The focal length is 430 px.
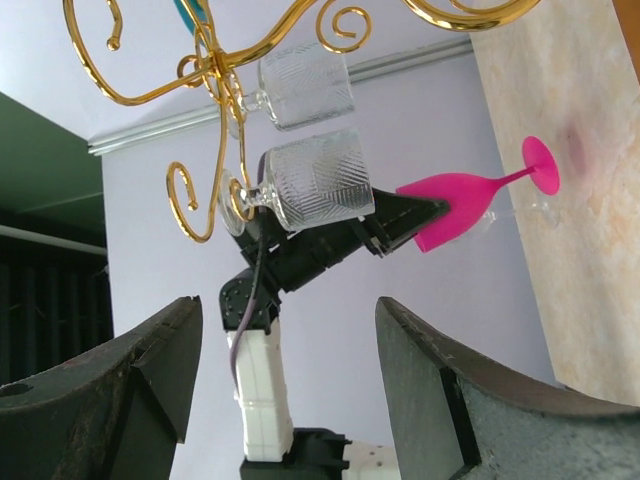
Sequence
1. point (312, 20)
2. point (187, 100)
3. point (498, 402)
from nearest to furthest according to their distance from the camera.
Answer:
point (498, 402) → point (312, 20) → point (187, 100)

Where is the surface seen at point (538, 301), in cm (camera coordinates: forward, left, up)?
(77.7, -38.3, -10.8)

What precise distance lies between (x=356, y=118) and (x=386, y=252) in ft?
1.832

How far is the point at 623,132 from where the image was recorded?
41.3cm

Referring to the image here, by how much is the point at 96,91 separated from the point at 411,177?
0.694 m

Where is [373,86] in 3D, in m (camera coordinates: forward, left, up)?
(0.978, -0.119, 0.344)

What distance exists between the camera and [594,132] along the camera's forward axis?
0.466 m

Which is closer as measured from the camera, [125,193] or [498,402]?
[498,402]

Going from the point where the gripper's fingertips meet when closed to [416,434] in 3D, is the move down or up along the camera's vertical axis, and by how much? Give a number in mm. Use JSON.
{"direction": "down", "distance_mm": 23}

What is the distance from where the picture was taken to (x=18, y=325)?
197.0 cm

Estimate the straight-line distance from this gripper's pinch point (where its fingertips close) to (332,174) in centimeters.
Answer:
18.2

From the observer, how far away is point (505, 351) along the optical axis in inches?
33.19

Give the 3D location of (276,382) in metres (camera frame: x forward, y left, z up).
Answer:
(0.530, 0.054, -0.176)

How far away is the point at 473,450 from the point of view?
0.228 feet

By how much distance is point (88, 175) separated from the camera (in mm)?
1584

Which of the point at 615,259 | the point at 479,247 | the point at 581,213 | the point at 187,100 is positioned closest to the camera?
the point at 615,259

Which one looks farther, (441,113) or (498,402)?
(441,113)

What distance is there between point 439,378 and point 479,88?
0.967 meters

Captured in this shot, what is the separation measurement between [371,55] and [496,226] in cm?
44.7

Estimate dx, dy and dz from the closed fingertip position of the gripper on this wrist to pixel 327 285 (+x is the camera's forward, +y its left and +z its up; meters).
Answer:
(0.784, -0.027, -0.076)

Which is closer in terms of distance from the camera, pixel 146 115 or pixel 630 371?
pixel 630 371

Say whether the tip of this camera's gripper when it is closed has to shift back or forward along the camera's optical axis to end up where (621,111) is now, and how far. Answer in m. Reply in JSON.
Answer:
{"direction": "forward", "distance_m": 0.261}

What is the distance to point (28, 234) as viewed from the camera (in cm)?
194.6

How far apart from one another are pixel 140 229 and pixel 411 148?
2.196 ft

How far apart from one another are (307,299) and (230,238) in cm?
22.9

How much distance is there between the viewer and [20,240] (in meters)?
1.933

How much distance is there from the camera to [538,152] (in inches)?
19.90
